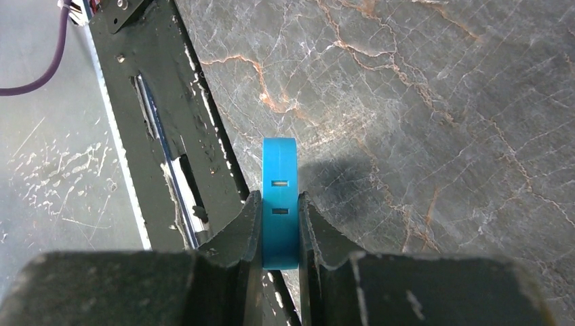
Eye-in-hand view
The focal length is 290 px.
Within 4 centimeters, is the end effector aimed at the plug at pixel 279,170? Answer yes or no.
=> Yes
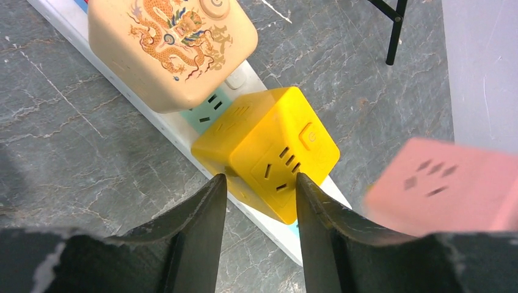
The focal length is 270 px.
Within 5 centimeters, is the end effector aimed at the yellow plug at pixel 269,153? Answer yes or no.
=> Yes
